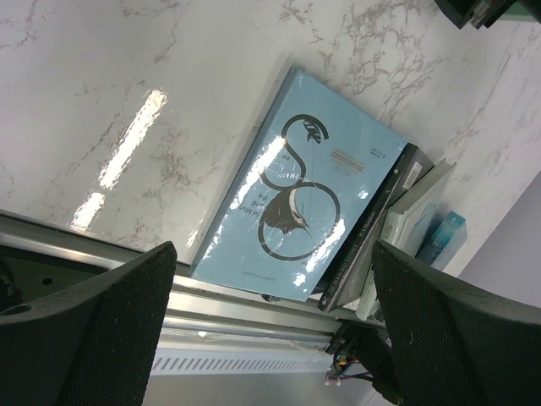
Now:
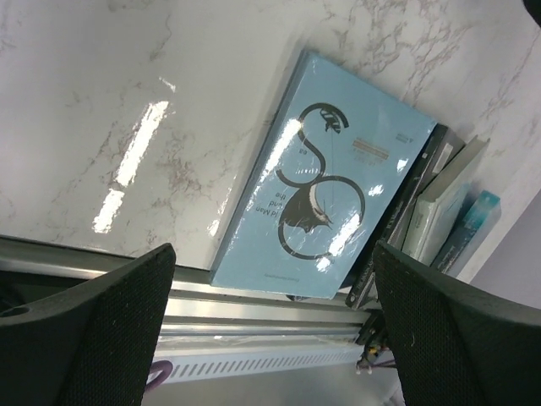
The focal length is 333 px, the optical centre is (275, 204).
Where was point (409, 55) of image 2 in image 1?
[386, 80]
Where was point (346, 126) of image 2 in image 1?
[326, 137]
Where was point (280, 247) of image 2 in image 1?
[259, 246]
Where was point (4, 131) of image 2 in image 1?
[16, 112]
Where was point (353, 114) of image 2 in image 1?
[333, 127]
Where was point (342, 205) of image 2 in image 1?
[319, 210]
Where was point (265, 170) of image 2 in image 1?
[250, 171]
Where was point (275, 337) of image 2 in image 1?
[248, 338]
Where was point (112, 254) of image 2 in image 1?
[101, 240]
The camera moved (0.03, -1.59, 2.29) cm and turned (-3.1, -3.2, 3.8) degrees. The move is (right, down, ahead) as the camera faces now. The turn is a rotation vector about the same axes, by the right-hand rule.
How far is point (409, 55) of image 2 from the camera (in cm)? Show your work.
Match in image 1: (386, 80)
Lens distortion: small
Corrected for the turn = (386, 80) rotated by (3.1, 3.2, -3.8) degrees = (400, 48)
Disparity in x = 400 - 409 = -9 px, too small to triangulate
Estimated depth ≈ 31.5 cm
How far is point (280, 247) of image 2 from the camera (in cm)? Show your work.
Match in image 1: (259, 246)
Lens distortion: small
Corrected for the turn = (259, 246) rotated by (3.1, 3.2, -3.8) degrees = (280, 228)
Disparity in y = 228 - 247 = -19 px
Pixels from centre = 228 - 204 = 24 px
Depth = (focal length · move down - pixels from centre · move ahead) / disparity = (333 · (-1.59) - 24 · 2.29) / (-19) = (-529.47 - 54.96) / (-19) = -584.43 / (-19) = 30.8 cm
